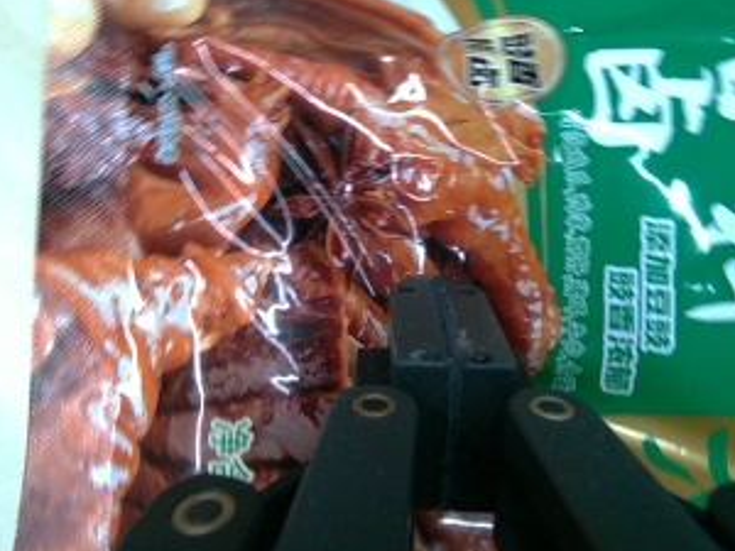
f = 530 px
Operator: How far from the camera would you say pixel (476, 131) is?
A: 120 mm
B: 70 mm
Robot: A
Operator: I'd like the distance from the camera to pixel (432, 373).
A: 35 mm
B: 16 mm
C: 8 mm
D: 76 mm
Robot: D
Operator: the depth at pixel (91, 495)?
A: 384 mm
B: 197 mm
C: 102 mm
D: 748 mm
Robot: C
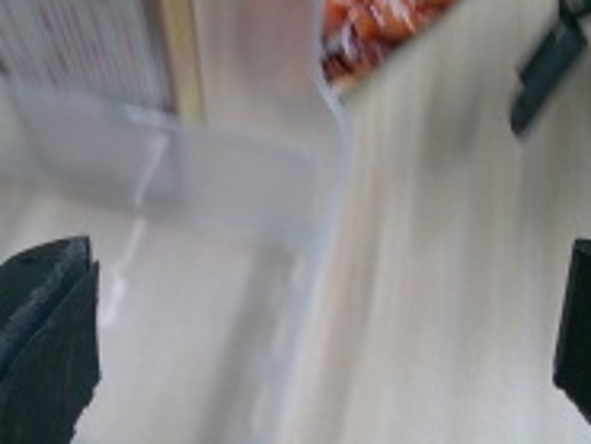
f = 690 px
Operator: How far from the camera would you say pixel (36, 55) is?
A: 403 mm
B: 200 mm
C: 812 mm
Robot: B
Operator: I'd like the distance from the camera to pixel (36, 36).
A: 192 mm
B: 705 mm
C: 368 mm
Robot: A
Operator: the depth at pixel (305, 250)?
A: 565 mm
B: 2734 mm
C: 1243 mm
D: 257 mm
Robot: D
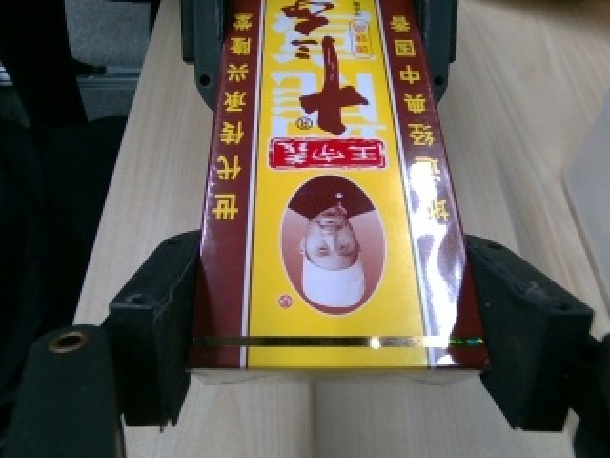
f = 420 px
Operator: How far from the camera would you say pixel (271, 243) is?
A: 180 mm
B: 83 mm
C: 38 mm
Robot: B
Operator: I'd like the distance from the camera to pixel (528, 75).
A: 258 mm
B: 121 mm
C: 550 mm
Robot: A
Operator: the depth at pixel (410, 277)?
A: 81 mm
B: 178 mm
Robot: A
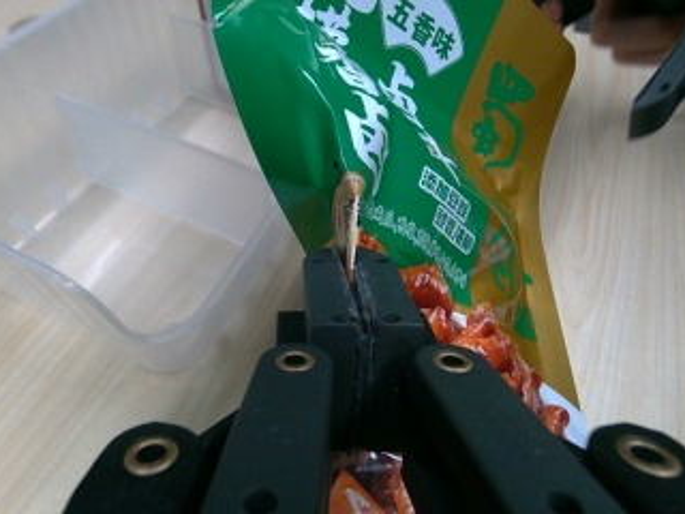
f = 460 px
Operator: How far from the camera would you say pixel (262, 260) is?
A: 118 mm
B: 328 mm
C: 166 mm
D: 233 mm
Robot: D
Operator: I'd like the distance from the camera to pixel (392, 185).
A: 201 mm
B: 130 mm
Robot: B
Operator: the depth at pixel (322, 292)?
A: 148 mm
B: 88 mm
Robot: B
